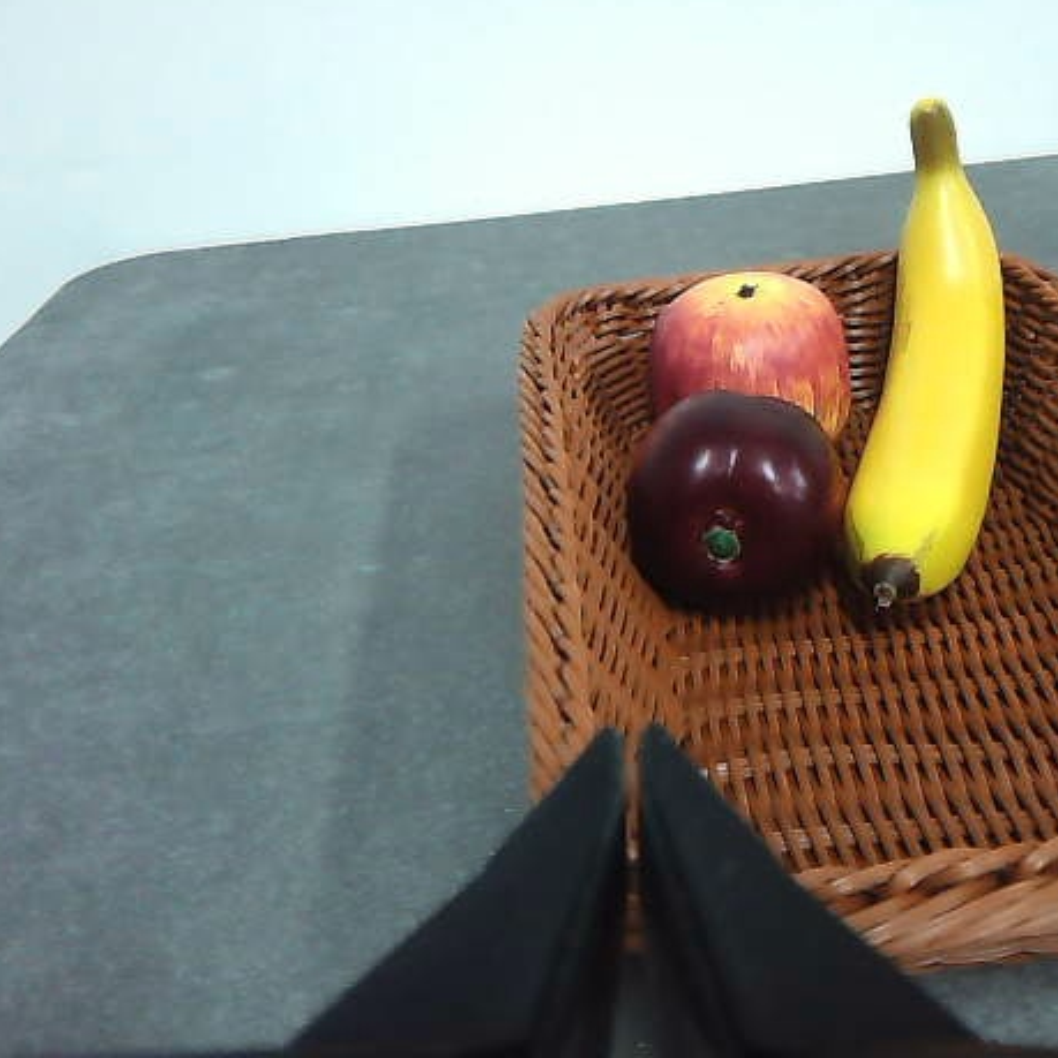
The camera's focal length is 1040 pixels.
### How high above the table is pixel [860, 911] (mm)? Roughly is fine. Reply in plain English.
Measured up from the table, pixel [860, 911] is at 55 mm.

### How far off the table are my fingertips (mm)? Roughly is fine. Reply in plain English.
The fingertips are 120 mm off the table.

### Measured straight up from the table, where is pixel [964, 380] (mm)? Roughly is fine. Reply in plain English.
Pixel [964, 380] is 55 mm above the table.

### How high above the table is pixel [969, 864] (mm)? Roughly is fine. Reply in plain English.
Measured up from the table, pixel [969, 864] is at 57 mm.

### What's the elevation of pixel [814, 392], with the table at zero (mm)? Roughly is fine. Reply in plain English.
Pixel [814, 392] is 53 mm above the table.

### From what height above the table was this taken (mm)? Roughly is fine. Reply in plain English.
The lens's height over the table is 211 mm.

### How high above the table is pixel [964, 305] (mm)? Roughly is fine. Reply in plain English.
Pixel [964, 305] is 68 mm above the table.

